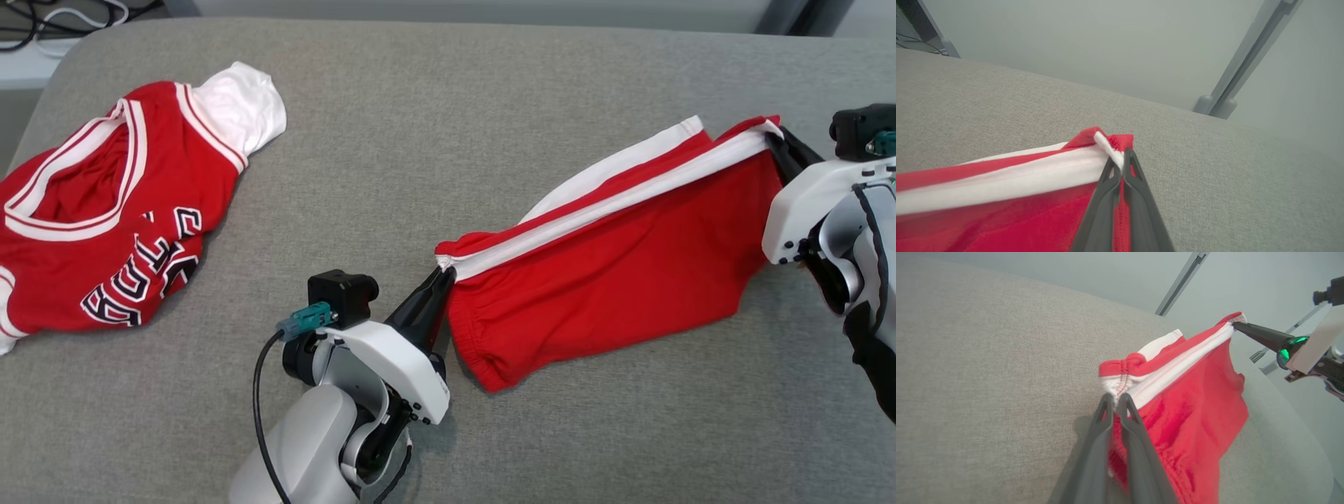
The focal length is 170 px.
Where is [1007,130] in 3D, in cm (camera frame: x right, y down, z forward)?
(-13.1, -1.2, 20.0)

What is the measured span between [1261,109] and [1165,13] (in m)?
0.390

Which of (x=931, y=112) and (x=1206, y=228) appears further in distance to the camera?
(x=931, y=112)

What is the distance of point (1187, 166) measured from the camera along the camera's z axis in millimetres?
191

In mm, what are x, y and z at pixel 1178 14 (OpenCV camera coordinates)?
(132, -287, 384)

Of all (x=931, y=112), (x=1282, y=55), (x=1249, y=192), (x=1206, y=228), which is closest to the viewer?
(x=1206, y=228)

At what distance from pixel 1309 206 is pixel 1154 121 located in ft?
0.627

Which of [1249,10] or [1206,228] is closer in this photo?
[1206,228]

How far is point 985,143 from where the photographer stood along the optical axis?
186 mm

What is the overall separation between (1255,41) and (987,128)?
54.1cm

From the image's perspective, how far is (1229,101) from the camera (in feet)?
1.643

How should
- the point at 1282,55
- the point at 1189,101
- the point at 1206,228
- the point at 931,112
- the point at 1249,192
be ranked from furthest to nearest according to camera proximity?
1. the point at 1189,101
2. the point at 1282,55
3. the point at 931,112
4. the point at 1249,192
5. the point at 1206,228

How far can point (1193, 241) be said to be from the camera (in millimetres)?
144

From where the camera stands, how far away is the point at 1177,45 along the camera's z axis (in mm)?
432

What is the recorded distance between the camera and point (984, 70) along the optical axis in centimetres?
28.1

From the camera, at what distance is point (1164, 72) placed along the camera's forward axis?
1.635 feet

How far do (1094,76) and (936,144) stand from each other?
469 millimetres

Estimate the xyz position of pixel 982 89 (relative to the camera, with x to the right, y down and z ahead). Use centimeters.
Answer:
(-20.0, -7.6, 24.7)

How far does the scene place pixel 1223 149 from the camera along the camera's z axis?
21.3 centimetres

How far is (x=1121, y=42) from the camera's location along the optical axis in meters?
0.468

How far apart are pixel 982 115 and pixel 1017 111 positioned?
4.1cm

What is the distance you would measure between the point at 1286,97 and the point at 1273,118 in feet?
0.256

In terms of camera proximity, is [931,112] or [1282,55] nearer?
[931,112]
